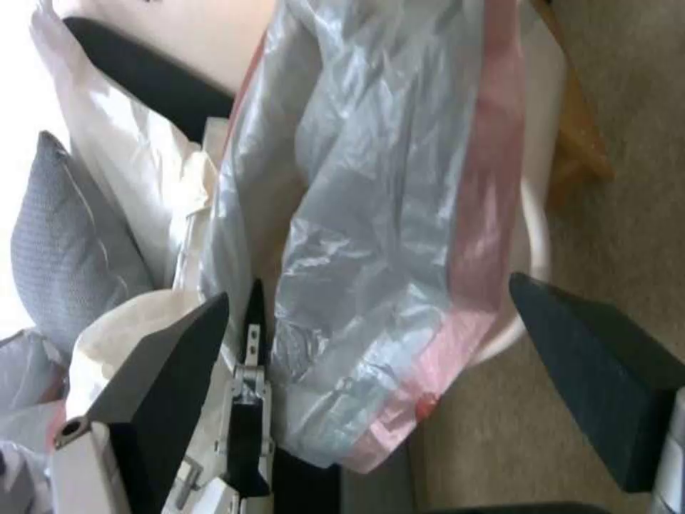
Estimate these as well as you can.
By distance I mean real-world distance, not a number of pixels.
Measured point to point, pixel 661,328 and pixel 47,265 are 92.8 cm apart.
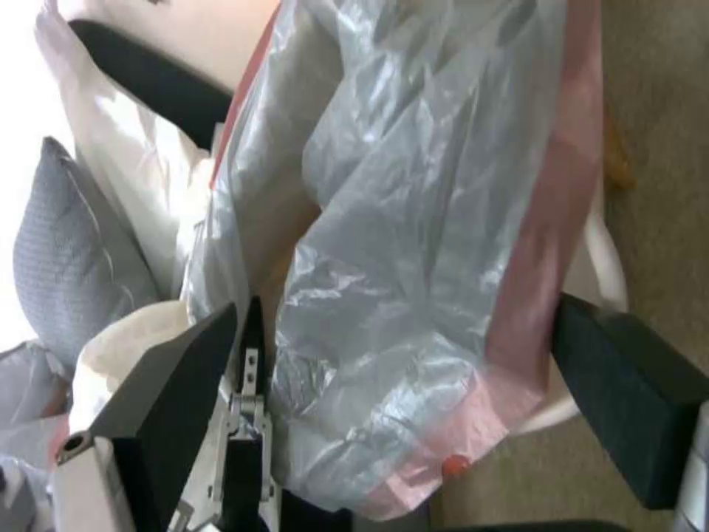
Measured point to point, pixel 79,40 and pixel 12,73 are 11.2 cm apart.
